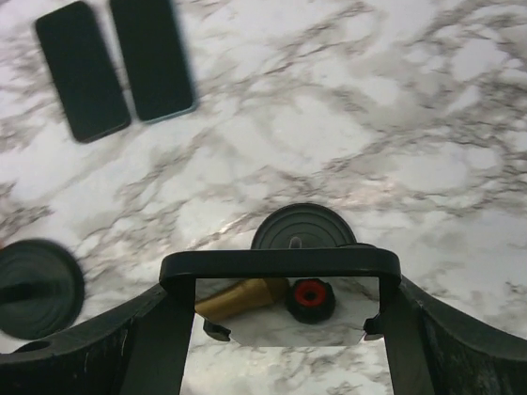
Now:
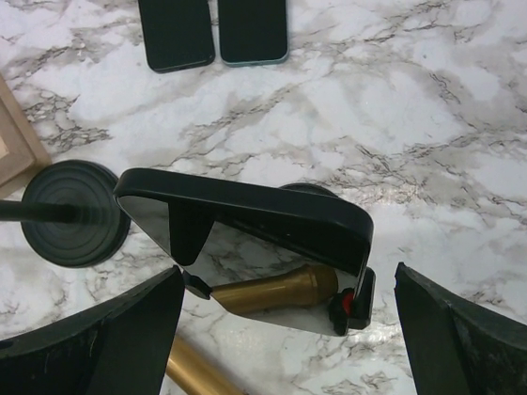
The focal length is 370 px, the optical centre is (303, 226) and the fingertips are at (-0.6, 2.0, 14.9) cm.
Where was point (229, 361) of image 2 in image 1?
out of view
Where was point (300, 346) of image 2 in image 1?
[264, 372]
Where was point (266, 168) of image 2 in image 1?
[199, 211]
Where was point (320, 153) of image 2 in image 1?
[246, 187]
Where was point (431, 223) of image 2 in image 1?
[362, 230]
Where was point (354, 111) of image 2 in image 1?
[269, 141]
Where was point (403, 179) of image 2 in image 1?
[327, 194]
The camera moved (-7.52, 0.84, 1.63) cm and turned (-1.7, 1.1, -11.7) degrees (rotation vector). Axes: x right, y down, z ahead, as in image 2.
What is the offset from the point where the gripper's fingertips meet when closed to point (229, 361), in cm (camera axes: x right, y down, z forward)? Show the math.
Match in image 1: out of view, so can't triangulate
Depth ≈ 38.0 cm
Right of the camera = (x - centre x) · depth / focal length = (229 - 303) · 38.0 / 370 = -7.6 cm
Down from the camera = (y - centre y) · depth / focal length = (361 - 226) · 38.0 / 370 = 13.9 cm
Offset = (right, down, depth) - fingertips = (-7.6, 13.9, 38.0) - (-0.6, 2.0, 14.9) = (-7.0, 11.9, 23.1) cm
Between the fingers? no
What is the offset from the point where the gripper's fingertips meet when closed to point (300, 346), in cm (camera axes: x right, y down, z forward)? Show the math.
Match in image 1: (264, 372)
Lens distortion: small
Without the rotation = (264, 372) rotated by (1.7, -1.1, 11.7) degrees = (230, 348)
Disparity in x = 230 - 300 = -70 px
Pixels from centre = 230 - 303 = -73 px
Depth = (focal length · move right - pixels from centre · move ahead) / disparity = (370 · (-7.52) - (-73) · 1.63) / (-70) = (-2782.4 - (-118.99)) / (-70) = -2663.41 / (-70) = 38.0 cm
Right of the camera = (x - centre x) · depth / focal length = (300 - 303) · 38.0 / 370 = -0.3 cm
Down from the camera = (y - centre y) · depth / focal length = (346 - 226) · 38.0 / 370 = 12.3 cm
Offset = (right, down, depth) - fingertips = (-0.3, 12.3, 38.0) - (-0.6, 2.0, 14.9) = (0.3, 10.3, 23.1) cm
Between the fingers? no
